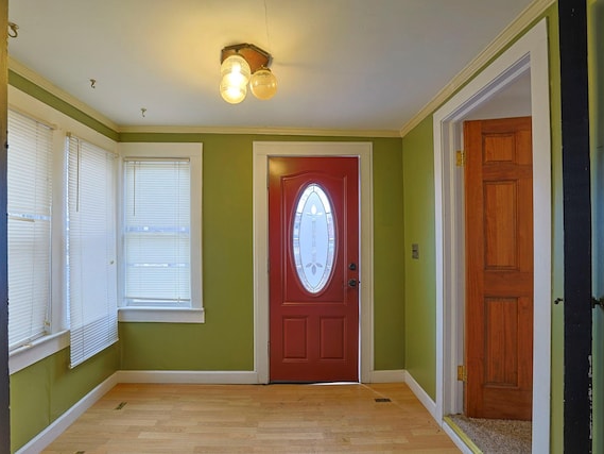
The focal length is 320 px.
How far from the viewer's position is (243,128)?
287cm

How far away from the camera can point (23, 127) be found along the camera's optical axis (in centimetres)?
179

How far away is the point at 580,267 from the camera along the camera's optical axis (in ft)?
2.51

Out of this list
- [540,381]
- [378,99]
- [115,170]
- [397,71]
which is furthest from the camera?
[115,170]

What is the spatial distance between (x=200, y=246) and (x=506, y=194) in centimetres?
242

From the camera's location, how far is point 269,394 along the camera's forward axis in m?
2.68

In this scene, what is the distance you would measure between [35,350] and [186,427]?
109cm

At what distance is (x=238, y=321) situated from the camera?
9.47ft

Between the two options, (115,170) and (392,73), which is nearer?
(392,73)

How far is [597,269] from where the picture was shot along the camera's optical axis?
3.22 ft

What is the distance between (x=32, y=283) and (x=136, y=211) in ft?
3.55

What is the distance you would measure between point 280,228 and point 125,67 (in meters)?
1.68

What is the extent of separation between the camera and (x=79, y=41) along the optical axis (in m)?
1.57

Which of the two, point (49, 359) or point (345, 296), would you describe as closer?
point (49, 359)

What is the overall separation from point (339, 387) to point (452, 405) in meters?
0.96

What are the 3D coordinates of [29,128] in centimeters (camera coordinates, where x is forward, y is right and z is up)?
(183, -162, 59)

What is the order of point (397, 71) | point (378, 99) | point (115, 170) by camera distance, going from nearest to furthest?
point (397, 71) < point (378, 99) < point (115, 170)

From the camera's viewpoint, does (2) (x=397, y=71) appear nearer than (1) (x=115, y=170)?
Yes

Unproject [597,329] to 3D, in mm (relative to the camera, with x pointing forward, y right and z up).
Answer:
(1023, 917, -317)

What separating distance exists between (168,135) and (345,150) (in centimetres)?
162

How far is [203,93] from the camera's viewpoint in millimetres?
2156

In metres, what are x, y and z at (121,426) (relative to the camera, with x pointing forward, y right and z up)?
(2.19, -1.27, -1.40)

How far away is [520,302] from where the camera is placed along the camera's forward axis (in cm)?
219
